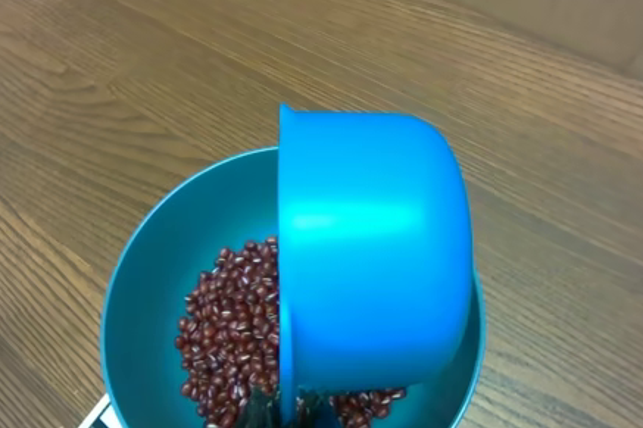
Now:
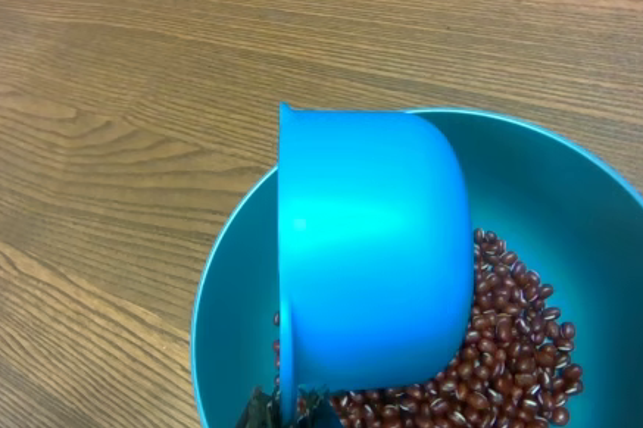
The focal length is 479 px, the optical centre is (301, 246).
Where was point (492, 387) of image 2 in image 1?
hidden
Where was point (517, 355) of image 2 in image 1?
hidden
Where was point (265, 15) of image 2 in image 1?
[257, 34]
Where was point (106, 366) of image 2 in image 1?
[31, 299]
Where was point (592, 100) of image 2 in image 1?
[495, 181]
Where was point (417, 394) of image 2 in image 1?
hidden
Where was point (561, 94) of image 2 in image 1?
[473, 170]
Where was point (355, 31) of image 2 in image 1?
[327, 71]
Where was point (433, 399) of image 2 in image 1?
hidden
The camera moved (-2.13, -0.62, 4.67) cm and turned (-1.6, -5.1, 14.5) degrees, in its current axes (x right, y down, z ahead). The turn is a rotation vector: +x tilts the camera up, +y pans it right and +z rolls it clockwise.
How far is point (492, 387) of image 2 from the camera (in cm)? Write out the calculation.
Same point in image 1: hidden, so can't triangulate
Depth ≈ 19.5 cm
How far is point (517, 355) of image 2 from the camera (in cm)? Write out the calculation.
Same point in image 1: hidden, so can't triangulate
Depth ≈ 19.7 cm
